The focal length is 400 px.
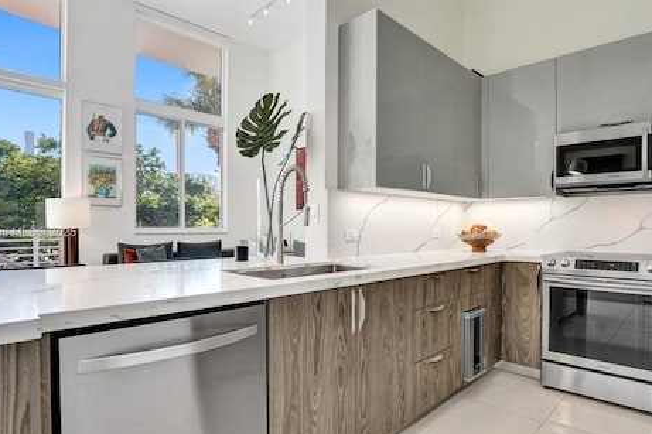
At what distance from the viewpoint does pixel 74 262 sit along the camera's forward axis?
15.3 ft

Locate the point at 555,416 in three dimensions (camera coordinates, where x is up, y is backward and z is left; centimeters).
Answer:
(-113, -216, -130)

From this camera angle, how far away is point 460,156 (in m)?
2.93

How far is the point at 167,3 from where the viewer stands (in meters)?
5.58

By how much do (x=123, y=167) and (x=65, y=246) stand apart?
50.3 inches

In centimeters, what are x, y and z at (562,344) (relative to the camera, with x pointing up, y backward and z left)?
(-83, -248, -153)

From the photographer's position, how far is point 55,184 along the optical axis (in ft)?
16.6

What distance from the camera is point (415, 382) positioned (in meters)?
2.03

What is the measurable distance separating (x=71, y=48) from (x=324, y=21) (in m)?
4.14

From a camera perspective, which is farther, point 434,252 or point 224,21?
point 224,21

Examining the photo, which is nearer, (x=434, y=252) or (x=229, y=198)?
(x=434, y=252)

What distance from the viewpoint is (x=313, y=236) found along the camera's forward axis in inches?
96.5

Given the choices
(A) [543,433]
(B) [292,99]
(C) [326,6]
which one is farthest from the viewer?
(B) [292,99]

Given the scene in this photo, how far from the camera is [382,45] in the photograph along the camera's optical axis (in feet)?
7.45

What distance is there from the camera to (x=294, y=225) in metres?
4.80

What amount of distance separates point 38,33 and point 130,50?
959 mm

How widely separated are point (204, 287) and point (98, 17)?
532 cm

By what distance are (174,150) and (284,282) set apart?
5305 mm

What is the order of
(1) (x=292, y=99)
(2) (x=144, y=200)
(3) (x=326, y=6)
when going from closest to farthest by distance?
(3) (x=326, y=6), (2) (x=144, y=200), (1) (x=292, y=99)

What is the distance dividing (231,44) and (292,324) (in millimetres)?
6138

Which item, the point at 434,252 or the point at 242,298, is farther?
the point at 434,252

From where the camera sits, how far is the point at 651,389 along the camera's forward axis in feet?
7.00

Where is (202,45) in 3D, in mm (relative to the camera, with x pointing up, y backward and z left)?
(2637, -6449, 1887)
